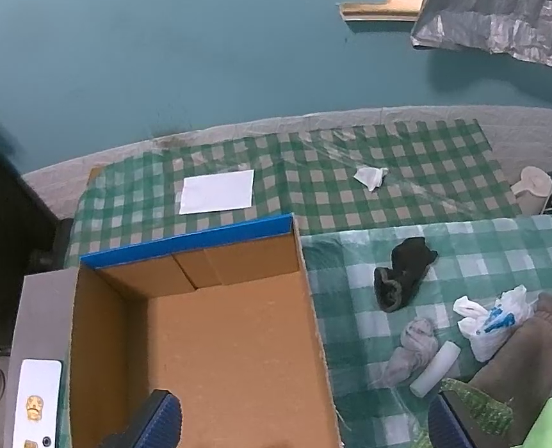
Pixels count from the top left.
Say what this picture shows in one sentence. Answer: An open, empty cardboard box sits on a green checkered covering, with crumpled cloths, a plastic bag and other small items to its right.
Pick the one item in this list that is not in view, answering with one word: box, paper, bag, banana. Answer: Banana
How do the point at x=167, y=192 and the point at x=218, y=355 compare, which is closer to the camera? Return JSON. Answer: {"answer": "point at x=218, y=355"}
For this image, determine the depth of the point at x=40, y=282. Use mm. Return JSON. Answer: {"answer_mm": 495}
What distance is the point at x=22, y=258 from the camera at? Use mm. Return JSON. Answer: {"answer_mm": 1062}
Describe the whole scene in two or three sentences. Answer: A large open cardboard box with a blue strip along its far edge stands in front of a teal wall, on a surface covered with green checkered sheets. A white sheet of paper and a small crumpled white piece lie behind it, while a dark cloth item, a greyish crumpled cloth, a white cylinder and a white plastic bag lie to the right. Dark gripper parts show at the bottom edge, and a white phone-like object with gold decorations is at the lower left.
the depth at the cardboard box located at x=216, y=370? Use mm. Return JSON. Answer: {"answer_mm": 398}
